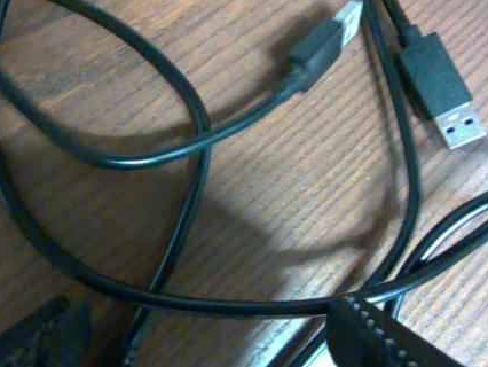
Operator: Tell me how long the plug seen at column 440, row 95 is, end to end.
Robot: 4.4 cm
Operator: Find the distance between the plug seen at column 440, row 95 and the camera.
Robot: 12.8 cm
